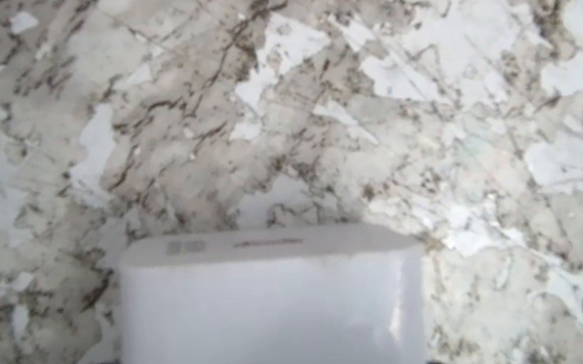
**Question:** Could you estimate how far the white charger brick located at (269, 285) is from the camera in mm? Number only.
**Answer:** 80

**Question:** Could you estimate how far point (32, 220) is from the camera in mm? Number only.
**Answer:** 98

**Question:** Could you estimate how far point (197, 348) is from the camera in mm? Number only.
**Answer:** 79

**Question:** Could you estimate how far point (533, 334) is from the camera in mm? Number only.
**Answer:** 123

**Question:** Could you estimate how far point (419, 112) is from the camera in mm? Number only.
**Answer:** 114

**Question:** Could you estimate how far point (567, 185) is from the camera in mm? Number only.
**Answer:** 122

